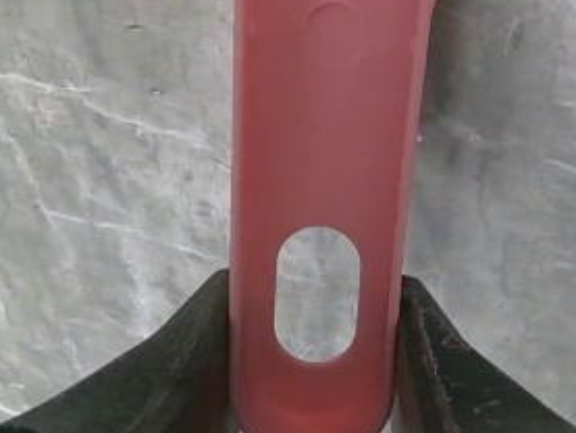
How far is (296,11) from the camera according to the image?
103mm

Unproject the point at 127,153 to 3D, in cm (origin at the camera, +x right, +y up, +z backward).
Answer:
(-3.4, 1.4, -18.0)

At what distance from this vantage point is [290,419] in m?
0.124

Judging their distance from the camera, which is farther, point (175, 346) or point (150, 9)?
point (150, 9)

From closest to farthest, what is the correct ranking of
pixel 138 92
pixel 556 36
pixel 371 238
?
pixel 371 238
pixel 556 36
pixel 138 92

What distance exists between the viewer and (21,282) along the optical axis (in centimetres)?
20.6

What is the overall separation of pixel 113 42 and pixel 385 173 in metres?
0.079

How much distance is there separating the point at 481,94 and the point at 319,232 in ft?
0.157

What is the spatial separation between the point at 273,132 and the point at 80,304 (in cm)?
11.4

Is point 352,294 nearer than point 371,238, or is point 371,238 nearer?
point 371,238

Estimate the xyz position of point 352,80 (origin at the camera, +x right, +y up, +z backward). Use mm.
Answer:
(9, 18, -106)

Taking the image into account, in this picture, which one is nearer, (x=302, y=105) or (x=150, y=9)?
(x=302, y=105)

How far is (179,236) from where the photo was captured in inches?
7.45

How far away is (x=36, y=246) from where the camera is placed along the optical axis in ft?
0.653

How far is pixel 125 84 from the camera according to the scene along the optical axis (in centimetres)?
17.1

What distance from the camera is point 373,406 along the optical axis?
0.124 m

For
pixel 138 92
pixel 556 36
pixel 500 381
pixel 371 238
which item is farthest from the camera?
pixel 138 92

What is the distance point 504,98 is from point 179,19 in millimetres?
65

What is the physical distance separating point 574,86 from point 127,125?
0.092 metres

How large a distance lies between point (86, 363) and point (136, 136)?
7.1 cm

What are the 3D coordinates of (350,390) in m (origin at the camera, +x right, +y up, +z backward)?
(0.010, -0.026, -0.123)

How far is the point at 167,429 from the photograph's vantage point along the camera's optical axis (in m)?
0.081

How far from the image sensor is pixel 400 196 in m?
0.112
